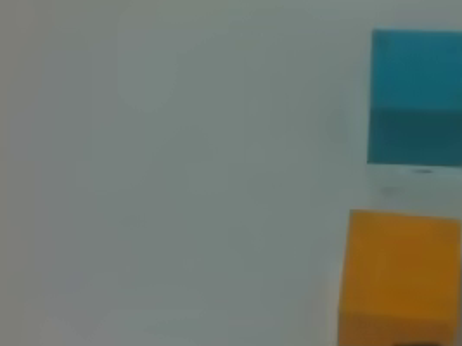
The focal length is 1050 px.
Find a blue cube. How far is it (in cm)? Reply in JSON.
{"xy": [421, 89], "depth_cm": 41.0}
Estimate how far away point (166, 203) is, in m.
0.417
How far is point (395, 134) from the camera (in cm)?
41.7
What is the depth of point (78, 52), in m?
0.462
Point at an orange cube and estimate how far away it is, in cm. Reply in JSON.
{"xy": [404, 275], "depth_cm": 36.2}
